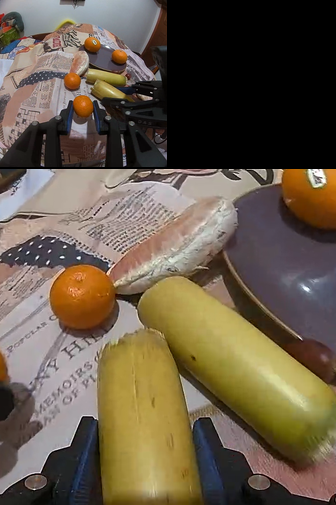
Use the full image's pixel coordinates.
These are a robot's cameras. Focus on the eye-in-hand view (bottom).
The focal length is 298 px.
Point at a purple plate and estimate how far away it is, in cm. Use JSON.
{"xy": [328, 291], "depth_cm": 15.7}
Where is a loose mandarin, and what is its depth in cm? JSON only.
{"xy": [82, 297], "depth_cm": 15.1}
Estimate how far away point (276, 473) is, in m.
0.109
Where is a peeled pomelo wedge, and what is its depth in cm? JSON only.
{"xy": [179, 245], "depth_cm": 15.5}
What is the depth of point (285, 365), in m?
0.110
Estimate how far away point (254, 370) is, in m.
0.113
